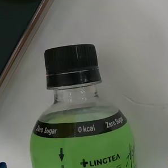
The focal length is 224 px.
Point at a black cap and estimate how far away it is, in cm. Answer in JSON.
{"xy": [71, 66], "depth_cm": 11.7}
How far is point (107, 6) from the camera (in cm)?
15.1
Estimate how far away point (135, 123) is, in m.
0.161
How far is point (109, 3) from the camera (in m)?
0.150
